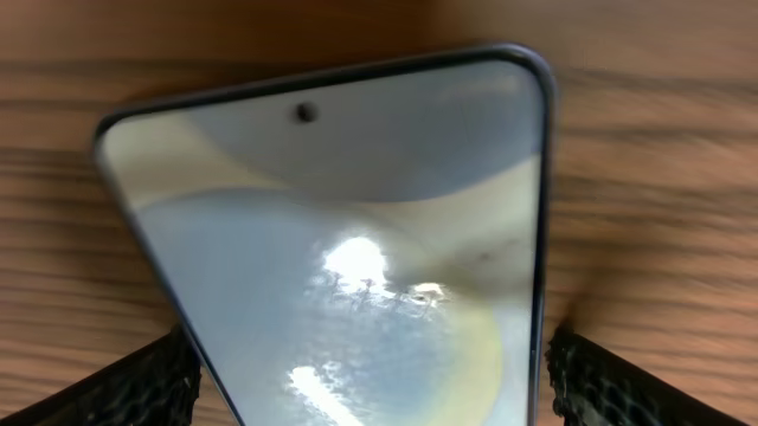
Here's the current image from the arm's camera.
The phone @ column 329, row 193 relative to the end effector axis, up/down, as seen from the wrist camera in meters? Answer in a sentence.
In the end effector frame, the vertical misalignment between the approach axis and the phone is 0.044 meters up.

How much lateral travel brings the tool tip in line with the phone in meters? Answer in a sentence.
Relative to the jaws, the side-to-side position of the phone is 0.008 meters left.

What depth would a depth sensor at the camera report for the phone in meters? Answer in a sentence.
Along the camera's viewing axis, the phone is 0.071 meters out.

